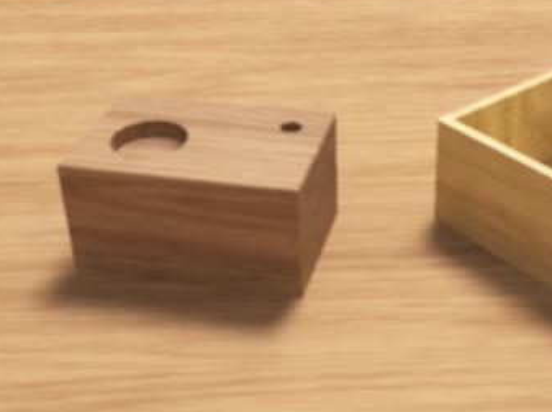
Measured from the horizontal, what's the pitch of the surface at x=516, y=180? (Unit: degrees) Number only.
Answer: 90
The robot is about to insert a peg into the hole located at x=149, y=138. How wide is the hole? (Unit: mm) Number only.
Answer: 21
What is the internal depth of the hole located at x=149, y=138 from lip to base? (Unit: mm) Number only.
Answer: 5
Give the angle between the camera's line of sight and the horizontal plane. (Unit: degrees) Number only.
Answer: 33
